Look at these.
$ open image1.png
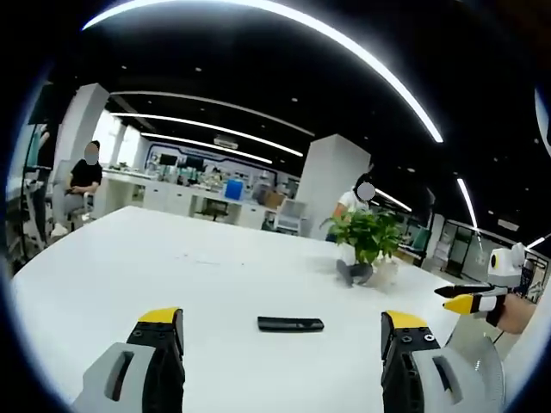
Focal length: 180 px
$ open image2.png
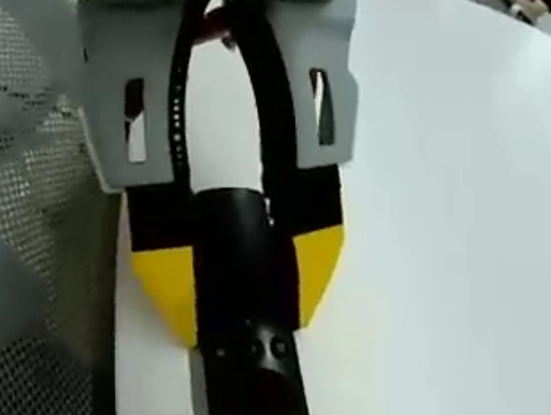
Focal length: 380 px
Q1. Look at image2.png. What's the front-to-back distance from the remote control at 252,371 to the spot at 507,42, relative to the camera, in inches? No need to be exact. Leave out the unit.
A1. 16

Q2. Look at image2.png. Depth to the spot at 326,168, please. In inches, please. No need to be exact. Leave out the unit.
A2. 5

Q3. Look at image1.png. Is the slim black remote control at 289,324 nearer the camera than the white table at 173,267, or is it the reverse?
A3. slim black remote control

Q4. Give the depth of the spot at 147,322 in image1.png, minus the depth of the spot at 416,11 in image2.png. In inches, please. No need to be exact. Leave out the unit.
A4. -18

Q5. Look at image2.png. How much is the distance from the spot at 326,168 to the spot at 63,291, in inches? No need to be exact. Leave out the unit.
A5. 6

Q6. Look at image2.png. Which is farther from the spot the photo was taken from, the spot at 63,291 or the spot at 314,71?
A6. spot at 63,291

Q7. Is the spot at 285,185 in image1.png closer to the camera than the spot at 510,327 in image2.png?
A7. nope

